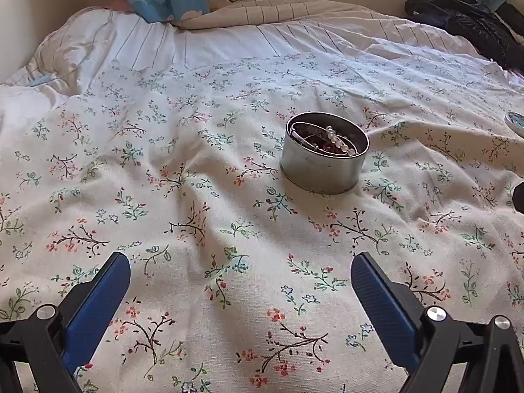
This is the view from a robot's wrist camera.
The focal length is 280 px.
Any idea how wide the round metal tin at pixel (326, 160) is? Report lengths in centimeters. 9.0
